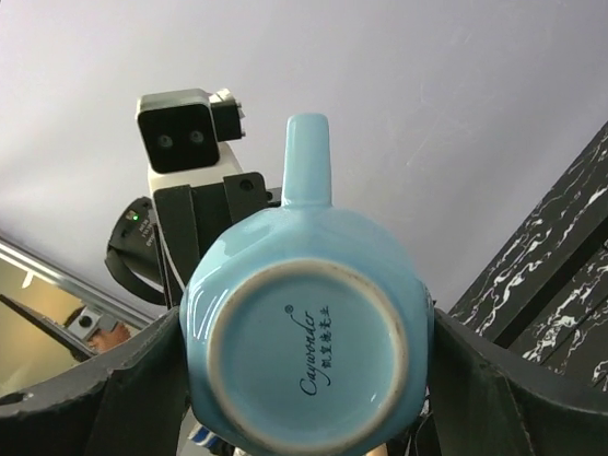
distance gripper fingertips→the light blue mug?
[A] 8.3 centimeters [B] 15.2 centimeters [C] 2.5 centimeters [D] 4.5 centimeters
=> D
